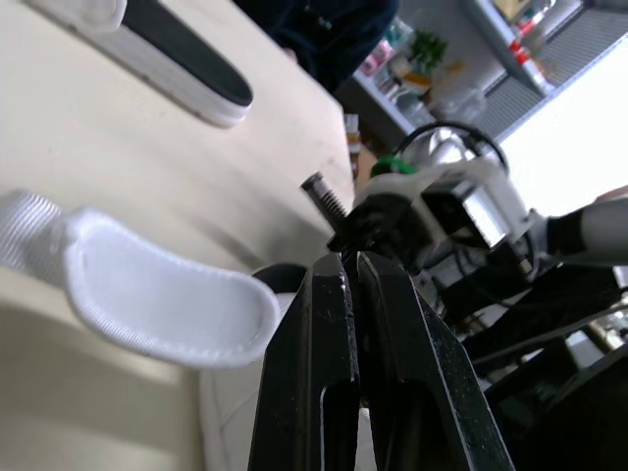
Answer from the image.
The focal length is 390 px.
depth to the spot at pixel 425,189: 22 cm.
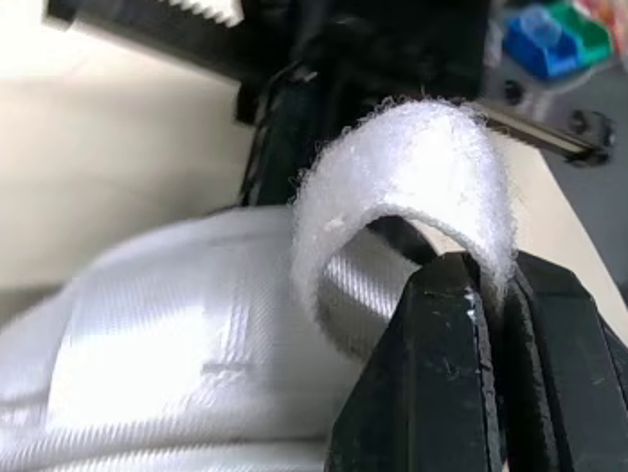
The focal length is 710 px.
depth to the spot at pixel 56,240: 20 cm.
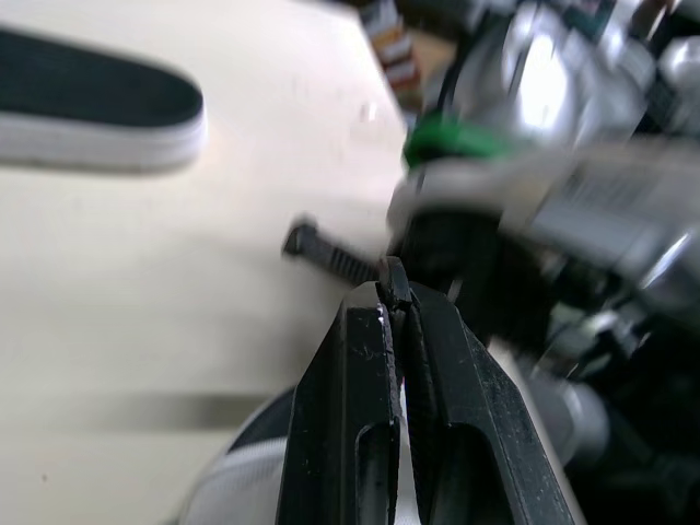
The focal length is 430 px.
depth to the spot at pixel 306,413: 6 cm.
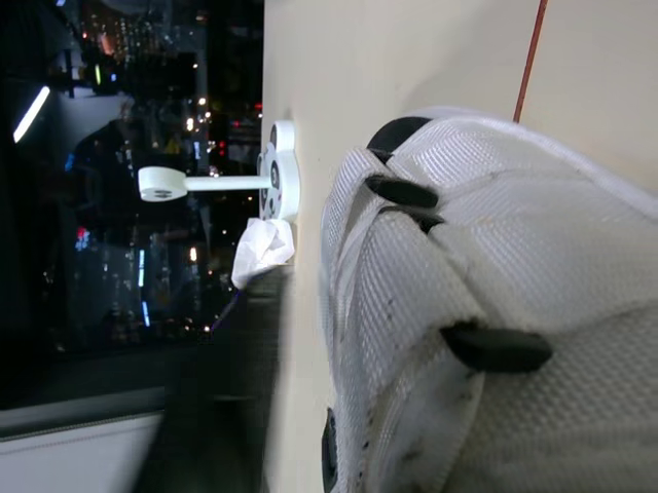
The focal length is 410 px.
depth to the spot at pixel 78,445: 83 cm.
